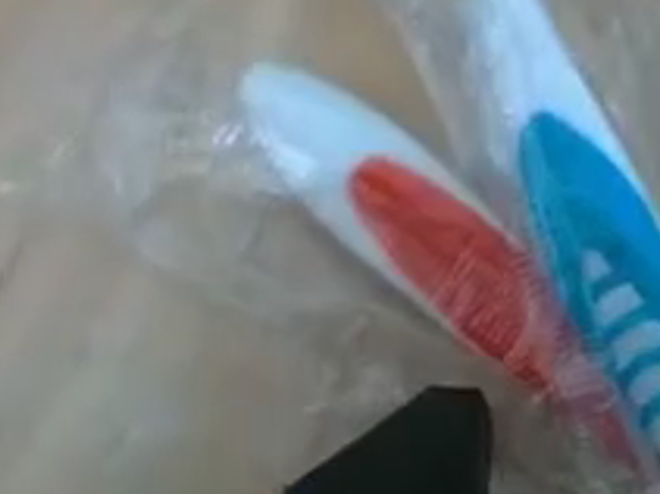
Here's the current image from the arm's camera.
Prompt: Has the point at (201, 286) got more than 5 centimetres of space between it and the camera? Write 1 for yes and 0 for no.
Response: 1

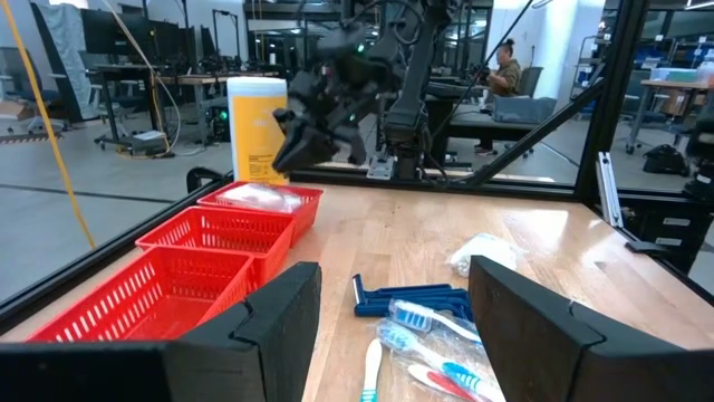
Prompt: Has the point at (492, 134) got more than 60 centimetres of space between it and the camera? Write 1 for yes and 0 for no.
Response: 1

